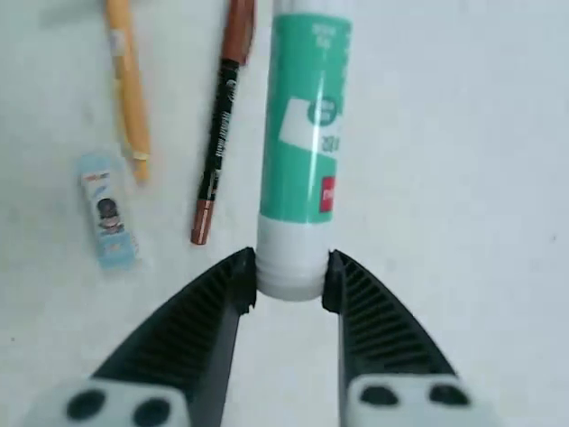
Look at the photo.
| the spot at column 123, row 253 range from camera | 0.24 m |
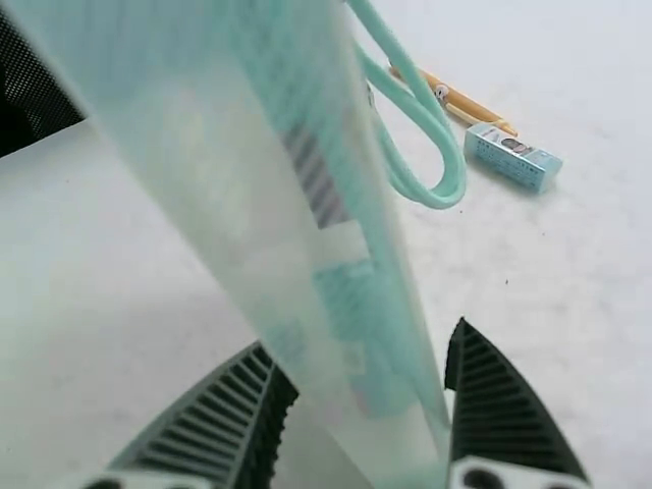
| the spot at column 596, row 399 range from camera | 0.17 m |
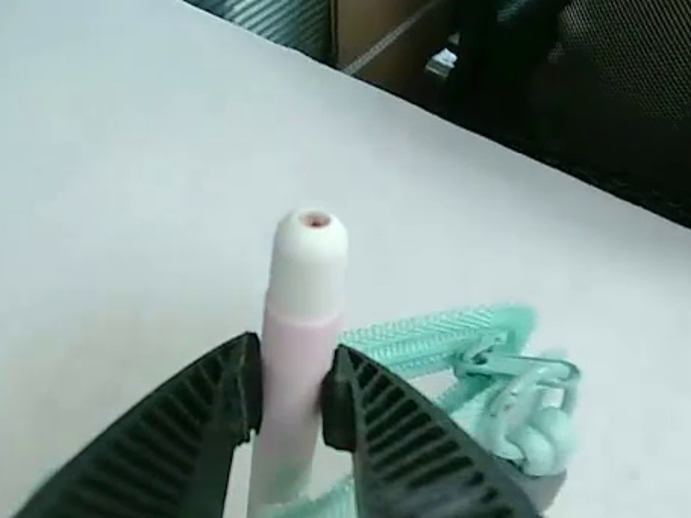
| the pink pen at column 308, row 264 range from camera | 0.13 m |
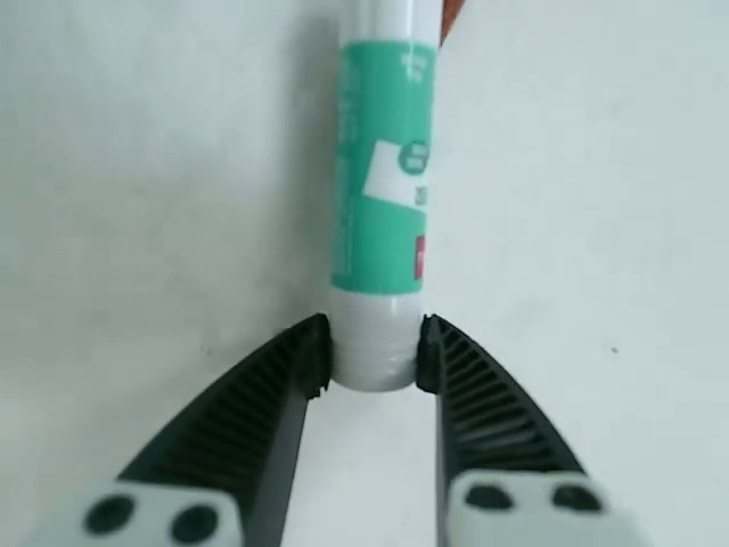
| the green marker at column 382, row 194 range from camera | 0.13 m |
